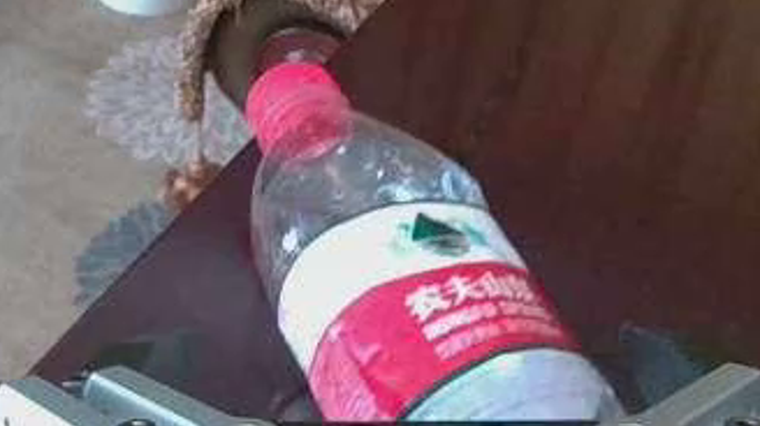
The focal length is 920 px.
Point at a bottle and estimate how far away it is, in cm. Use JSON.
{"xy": [413, 316], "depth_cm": 21.2}
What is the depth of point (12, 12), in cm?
193.5
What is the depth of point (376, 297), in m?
0.220
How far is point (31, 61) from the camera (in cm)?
180.6
